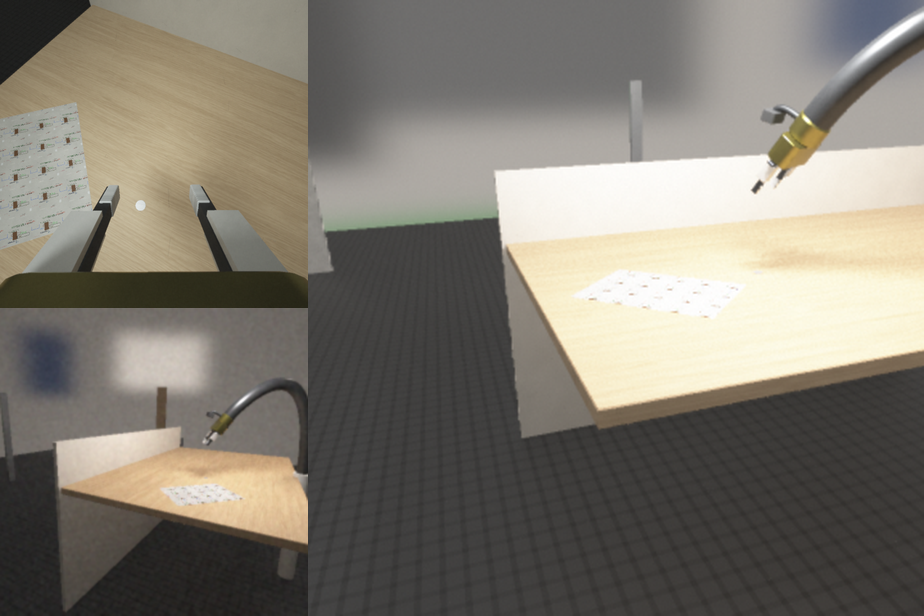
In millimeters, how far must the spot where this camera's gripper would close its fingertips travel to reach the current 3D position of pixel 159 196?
180

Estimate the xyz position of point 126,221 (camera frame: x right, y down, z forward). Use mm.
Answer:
(-56, 136, 285)

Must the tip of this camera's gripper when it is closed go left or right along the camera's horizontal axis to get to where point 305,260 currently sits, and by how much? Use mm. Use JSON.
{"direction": "right", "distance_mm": 286}

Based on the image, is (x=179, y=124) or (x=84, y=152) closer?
(x=84, y=152)

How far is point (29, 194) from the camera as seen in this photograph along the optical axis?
0.298 meters

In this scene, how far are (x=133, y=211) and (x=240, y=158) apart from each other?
27.1 cm

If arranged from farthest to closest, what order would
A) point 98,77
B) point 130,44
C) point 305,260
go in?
point 130,44 → point 98,77 → point 305,260

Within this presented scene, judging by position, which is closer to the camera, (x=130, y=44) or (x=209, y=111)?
(x=209, y=111)

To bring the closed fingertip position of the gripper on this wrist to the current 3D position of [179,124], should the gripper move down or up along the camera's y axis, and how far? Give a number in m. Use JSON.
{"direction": "up", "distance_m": 0.109}

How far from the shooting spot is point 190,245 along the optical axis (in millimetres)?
273

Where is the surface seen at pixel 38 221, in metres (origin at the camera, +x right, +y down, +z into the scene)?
(-0.229, 0.134, 0.281)

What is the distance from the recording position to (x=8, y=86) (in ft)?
1.272

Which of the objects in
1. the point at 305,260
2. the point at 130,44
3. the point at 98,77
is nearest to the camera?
the point at 305,260

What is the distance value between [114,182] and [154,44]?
1.461ft

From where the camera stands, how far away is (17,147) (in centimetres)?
33.2

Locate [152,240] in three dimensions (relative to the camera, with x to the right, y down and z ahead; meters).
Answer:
(-0.003, 0.167, 0.275)

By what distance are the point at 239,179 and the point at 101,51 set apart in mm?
529

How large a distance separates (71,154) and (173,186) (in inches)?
9.58

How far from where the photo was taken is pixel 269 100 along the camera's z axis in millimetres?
392

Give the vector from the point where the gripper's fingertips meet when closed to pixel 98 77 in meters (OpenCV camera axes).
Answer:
(-0.158, -0.253, 0.274)

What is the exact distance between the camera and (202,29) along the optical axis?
1.390 feet

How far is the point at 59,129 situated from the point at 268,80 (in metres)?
0.591

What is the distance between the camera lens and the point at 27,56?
50.66 inches

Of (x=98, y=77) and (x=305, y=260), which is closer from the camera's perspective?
(x=305, y=260)

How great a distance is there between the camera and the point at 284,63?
1.314 feet

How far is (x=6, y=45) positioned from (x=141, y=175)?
199.1cm

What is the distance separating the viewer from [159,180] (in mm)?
314
